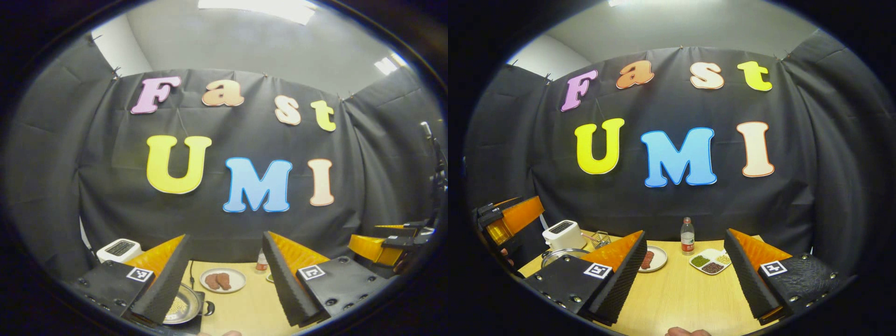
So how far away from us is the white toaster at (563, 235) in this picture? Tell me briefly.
Somewhere near 478 mm.
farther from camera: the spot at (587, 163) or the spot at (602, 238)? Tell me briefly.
Looks like the spot at (587, 163).
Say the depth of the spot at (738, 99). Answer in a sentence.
I'd estimate 667 mm.
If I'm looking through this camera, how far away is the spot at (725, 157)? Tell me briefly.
Approximately 673 mm.
